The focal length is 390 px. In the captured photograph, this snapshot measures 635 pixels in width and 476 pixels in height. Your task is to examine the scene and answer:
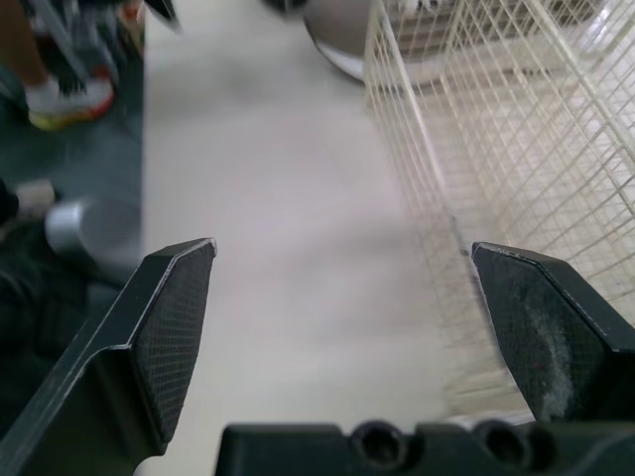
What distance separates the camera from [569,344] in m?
0.065

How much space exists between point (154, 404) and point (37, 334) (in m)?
0.368

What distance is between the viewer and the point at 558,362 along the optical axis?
0.223 ft

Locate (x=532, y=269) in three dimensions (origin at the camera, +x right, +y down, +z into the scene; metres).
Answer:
(0.043, 0.006, 0.077)

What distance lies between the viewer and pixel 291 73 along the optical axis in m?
0.346

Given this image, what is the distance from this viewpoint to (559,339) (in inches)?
2.66

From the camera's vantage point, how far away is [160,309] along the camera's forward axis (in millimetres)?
67

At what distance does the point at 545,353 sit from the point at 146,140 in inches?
13.17

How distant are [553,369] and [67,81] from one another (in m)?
1.348

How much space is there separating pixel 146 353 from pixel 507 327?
0.239ft

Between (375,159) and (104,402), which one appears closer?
(104,402)

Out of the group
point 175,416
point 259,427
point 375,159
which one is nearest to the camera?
point 259,427

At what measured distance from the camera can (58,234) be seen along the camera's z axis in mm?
397

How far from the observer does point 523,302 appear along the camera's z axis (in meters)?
0.079

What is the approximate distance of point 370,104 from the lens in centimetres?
32.0

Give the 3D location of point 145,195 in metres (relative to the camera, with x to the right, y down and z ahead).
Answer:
(-0.135, -0.034, 0.305)

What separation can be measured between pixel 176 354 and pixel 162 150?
11.27 inches

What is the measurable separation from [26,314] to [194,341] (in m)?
0.355

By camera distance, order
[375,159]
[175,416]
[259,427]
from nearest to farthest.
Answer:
1. [259,427]
2. [175,416]
3. [375,159]

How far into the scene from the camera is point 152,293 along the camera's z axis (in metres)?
0.067

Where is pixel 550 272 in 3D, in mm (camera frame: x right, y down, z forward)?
(45, 6, 74)

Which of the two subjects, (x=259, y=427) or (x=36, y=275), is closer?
(x=259, y=427)
